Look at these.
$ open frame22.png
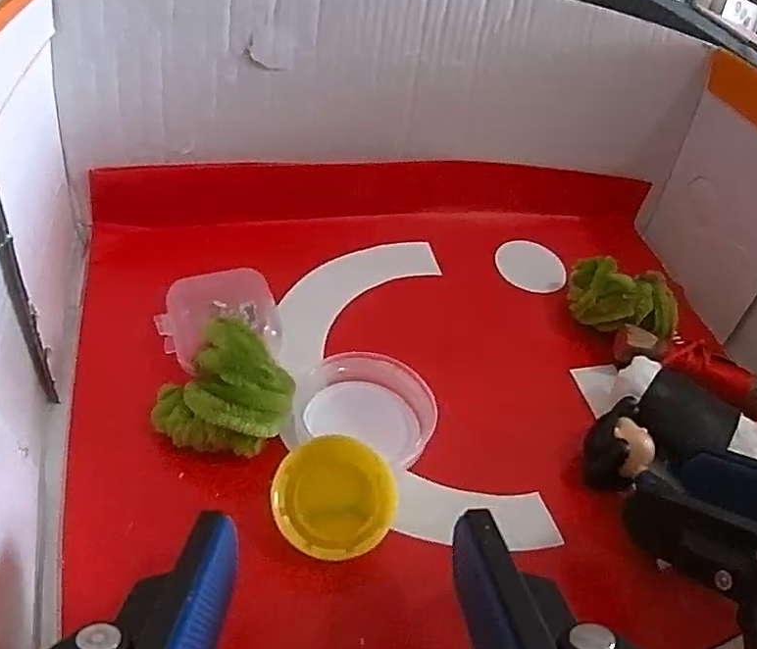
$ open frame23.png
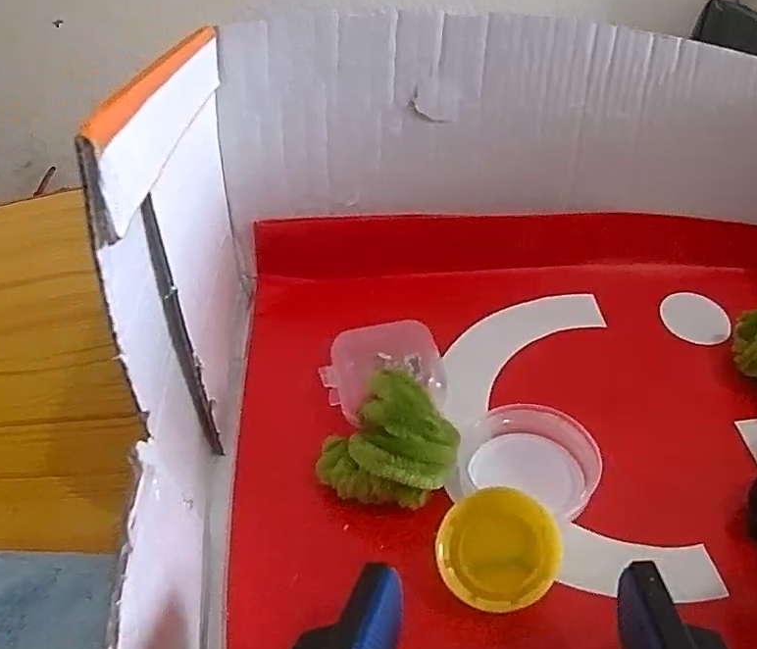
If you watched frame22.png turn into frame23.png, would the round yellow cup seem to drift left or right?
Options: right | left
right
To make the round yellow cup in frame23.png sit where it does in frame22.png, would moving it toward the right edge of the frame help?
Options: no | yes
no
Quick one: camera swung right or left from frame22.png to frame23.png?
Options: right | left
left
